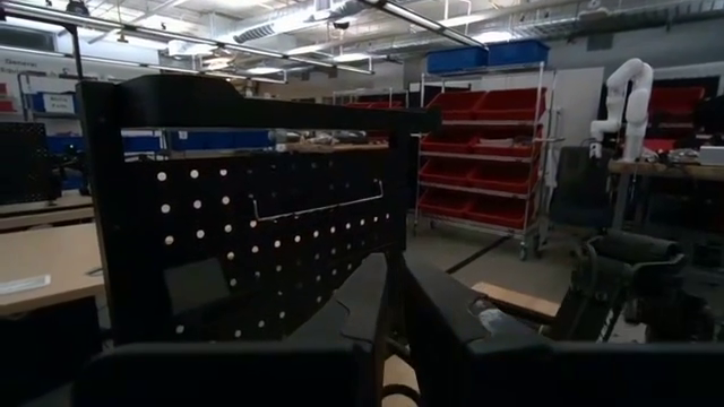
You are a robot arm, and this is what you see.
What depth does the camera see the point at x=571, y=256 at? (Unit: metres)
It's about 3.442 metres away.

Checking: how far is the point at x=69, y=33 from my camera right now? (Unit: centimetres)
Its depth is about 449.1 centimetres.

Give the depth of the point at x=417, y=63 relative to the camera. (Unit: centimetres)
Looks like 532.4 centimetres.

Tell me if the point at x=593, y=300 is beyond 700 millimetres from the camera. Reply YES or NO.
NO

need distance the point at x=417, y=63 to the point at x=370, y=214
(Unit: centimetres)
Estimated: 523.6 centimetres.

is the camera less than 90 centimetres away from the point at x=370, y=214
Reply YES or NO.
YES

